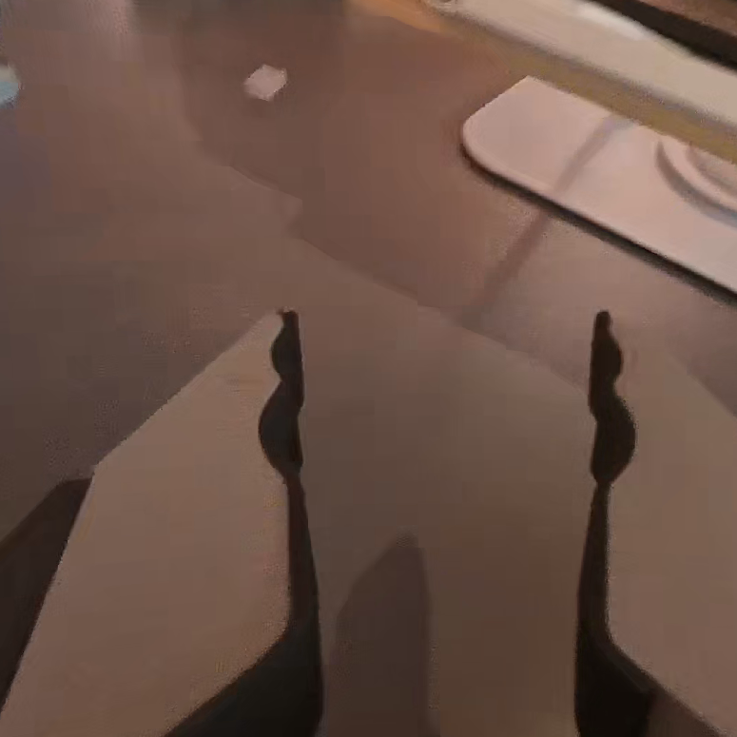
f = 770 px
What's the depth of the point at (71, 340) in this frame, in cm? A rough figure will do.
About 24 cm

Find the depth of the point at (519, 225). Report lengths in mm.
About 295 mm

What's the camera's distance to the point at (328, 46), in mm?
About 376 mm

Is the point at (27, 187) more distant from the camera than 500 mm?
No

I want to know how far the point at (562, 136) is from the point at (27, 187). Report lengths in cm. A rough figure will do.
About 21 cm

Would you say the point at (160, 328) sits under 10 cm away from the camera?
No

